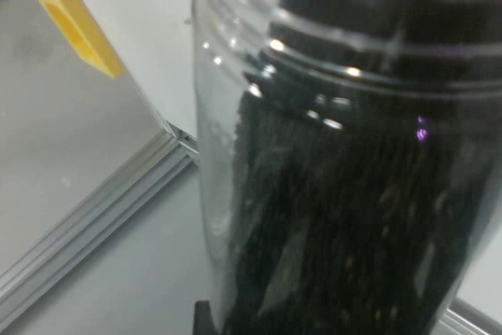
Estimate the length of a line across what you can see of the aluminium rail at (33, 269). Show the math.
Actual size ~ 7.1 cm
Edges: (22, 257), (50, 287)
Size in the image = sqrt((50 - 22)**2 + (287 - 257)**2) = 41 px
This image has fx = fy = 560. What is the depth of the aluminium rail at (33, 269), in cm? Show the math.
Depth = focal length * actual size / size in the image = 560 * 7.1 / 41 = 97.0 cm
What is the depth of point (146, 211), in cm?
102.7
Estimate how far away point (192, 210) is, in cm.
97.5
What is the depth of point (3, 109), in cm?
140.2
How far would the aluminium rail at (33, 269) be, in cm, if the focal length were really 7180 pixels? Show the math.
Depth = focal length * actual size / size in the image = 7180 * 7.1 / 41 = 1243.4 cm
